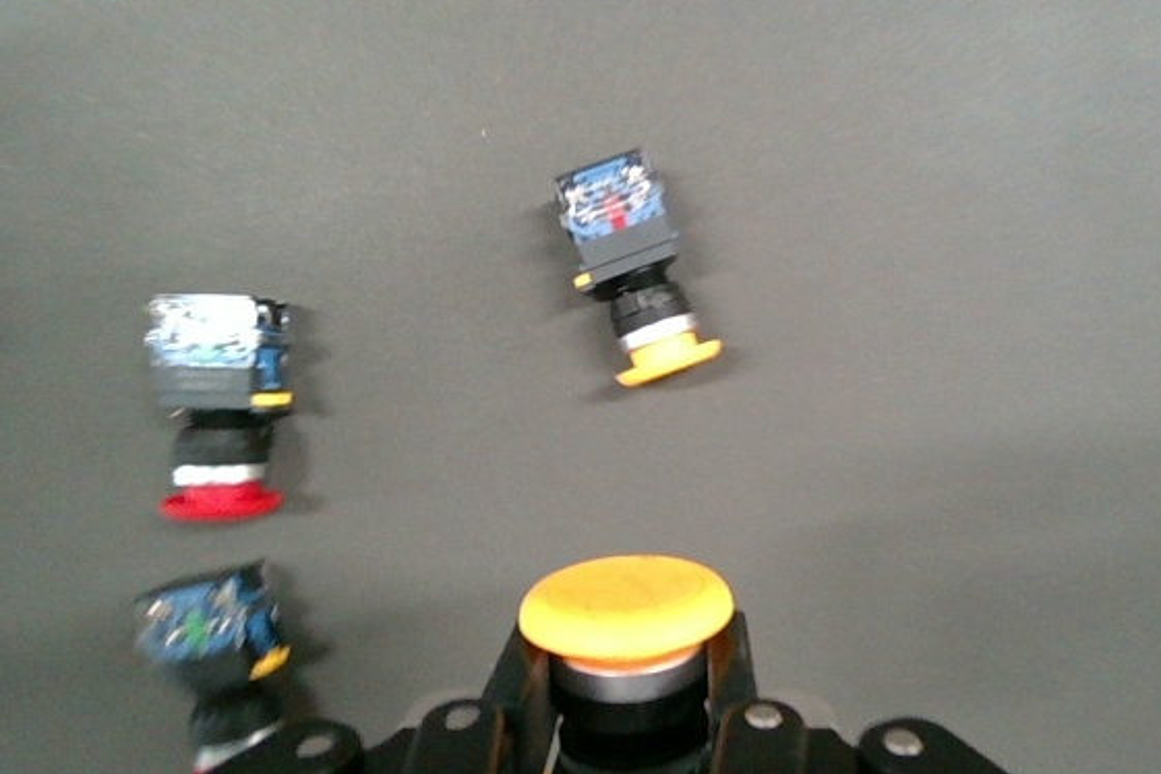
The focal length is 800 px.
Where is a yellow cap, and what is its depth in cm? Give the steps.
Position in the image: (628, 605)
Endpoints: (520, 611), (733, 611)
Apparent size = 733 - 520 = 213 px
True size ≈ 3.9 cm
Depth = focal length × true size / apparent size = 800 × 3.9 / 213 = 14.6 cm
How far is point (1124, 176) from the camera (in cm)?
31.4
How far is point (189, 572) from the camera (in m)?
0.30
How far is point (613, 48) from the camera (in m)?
0.30
